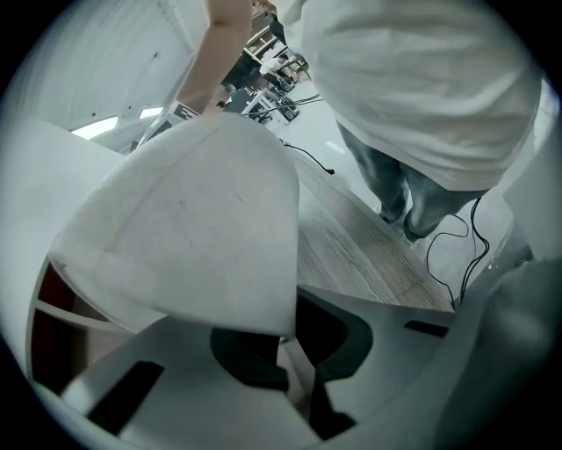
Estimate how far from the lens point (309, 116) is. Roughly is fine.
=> 1774 millimeters
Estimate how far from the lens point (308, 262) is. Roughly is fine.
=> 374 millimeters
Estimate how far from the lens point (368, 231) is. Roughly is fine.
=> 303 millimeters
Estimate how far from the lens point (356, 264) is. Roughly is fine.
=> 305 millimeters
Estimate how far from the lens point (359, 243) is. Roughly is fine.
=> 314 millimeters
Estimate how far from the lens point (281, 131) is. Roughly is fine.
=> 2153 millimeters
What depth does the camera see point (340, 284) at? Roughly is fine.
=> 313 millimeters
